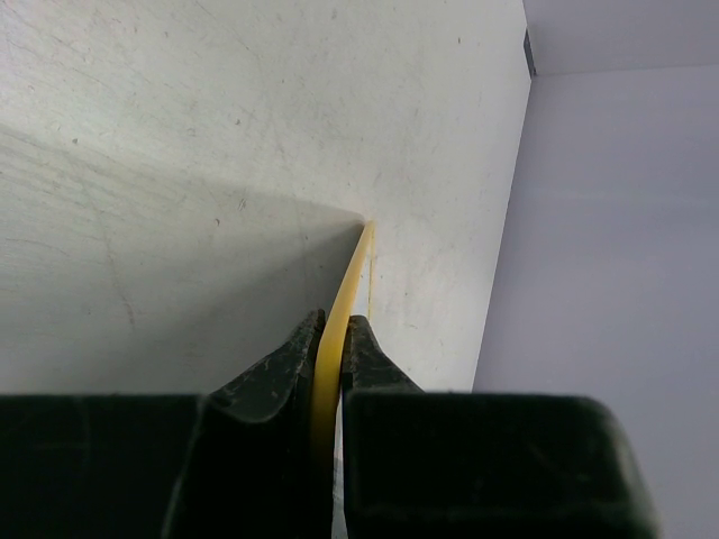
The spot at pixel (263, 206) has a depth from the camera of 26.7 centimeters.
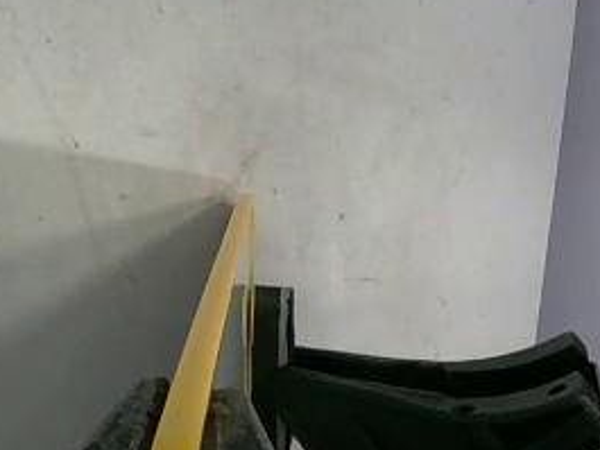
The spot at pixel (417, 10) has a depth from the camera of 51.7 centimeters.
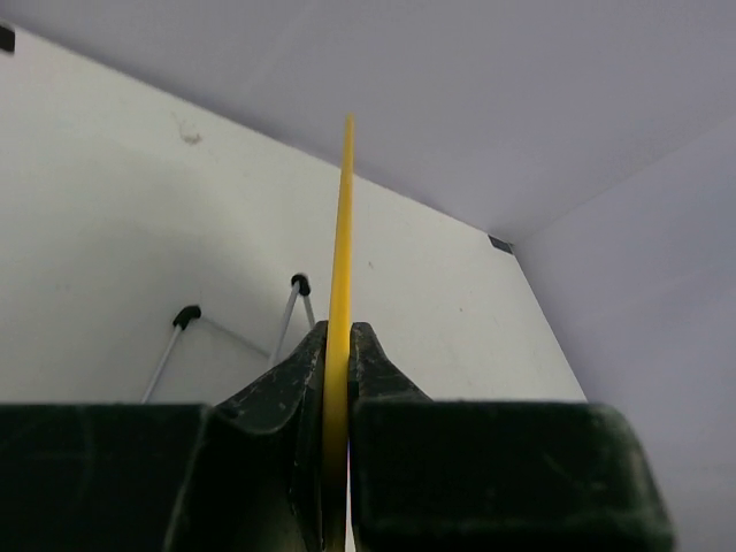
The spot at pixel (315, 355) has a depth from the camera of 10.8 centimeters.
